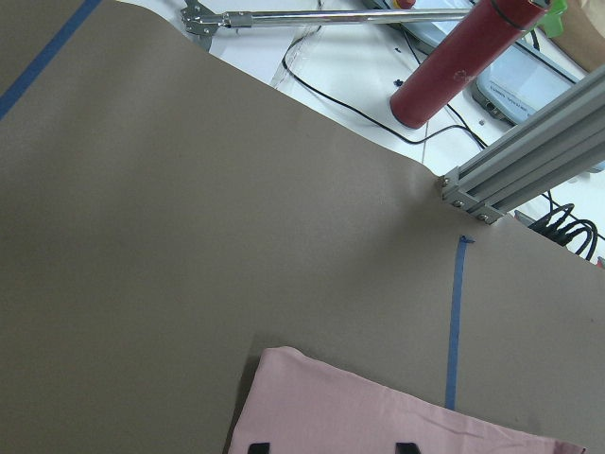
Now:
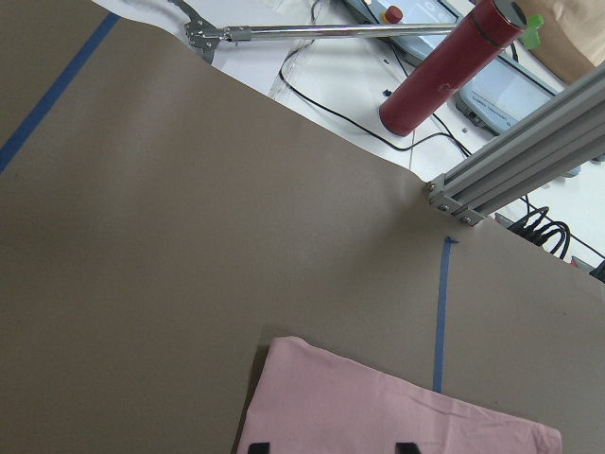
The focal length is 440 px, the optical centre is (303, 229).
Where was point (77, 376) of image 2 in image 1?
[40, 392]
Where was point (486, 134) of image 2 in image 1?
[504, 127]
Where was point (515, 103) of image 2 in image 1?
[537, 94]
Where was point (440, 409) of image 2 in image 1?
[453, 428]
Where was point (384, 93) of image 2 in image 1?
[395, 83]
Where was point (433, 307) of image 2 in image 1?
[446, 314]
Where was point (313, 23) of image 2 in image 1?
[319, 8]
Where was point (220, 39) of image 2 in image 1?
[219, 25]
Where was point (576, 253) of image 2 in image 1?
[602, 254]
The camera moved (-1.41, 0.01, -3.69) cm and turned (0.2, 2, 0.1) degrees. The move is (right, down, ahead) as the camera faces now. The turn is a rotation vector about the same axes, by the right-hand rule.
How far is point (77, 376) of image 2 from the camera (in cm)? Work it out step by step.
Match in image 1: (40, 392)
Lens distortion: small
With the camera's turn undone = (40, 392) rotated by (-0.2, -2, -0.1) degrees = (19, 398)
Parallax in x = 19 - 77 = -58 px
Pixels from centre = 19 - 303 = -284 px
Depth = (focal length * move right - pixels from centre * move ahead) / parallax = (440 * (-1.41) - (-284) * (-3.69)) / (-58) = (-620.4 - 1047.96) / (-58) = -1668.36 / (-58) = 28.8 cm
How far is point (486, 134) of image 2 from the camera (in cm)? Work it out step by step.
Match in image 1: (504, 127)
Lens distortion: small
With the camera's turn undone = (504, 127) rotated by (-0.2, -2, -0.1) degrees = (485, 130)
Parallax in y = 130 - 134 = -4 px, too small to triangulate
Depth by eye: about 80.6 cm
